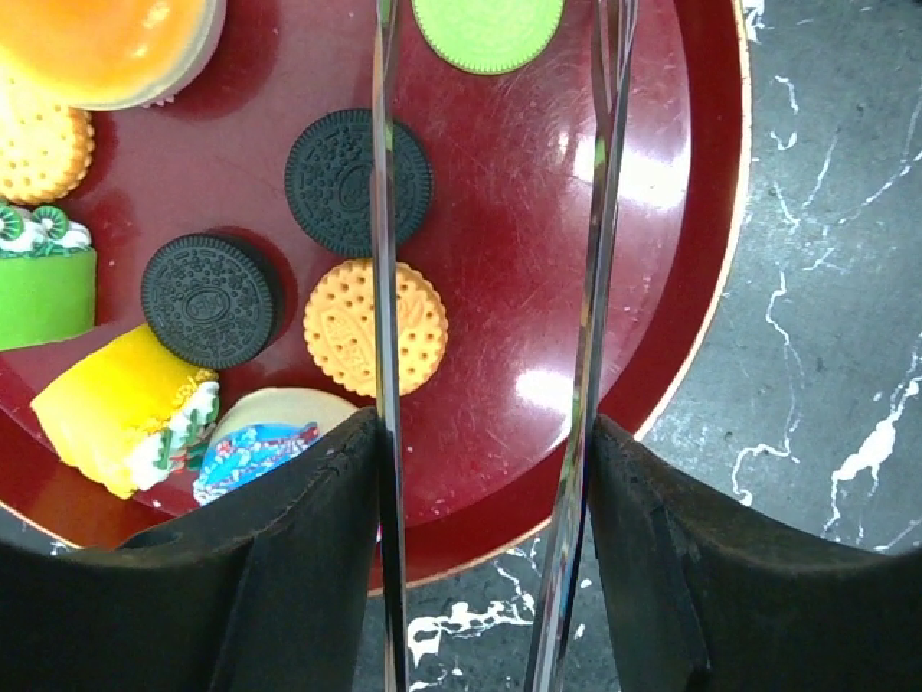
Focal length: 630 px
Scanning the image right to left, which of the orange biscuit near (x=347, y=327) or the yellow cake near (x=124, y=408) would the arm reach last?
The yellow cake.
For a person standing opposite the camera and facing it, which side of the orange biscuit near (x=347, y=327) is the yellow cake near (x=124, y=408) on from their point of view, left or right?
Right.
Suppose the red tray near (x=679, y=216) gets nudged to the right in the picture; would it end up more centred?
No.
